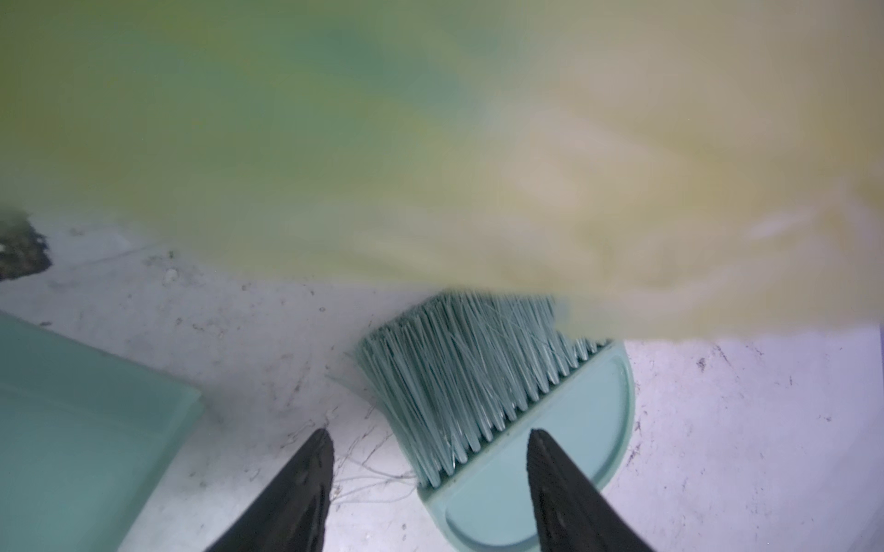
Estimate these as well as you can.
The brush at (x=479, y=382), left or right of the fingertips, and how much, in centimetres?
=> It comes to 2.2 cm to the right.
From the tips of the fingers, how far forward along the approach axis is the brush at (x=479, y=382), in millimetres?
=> Roughly 42 mm ahead of the tips.
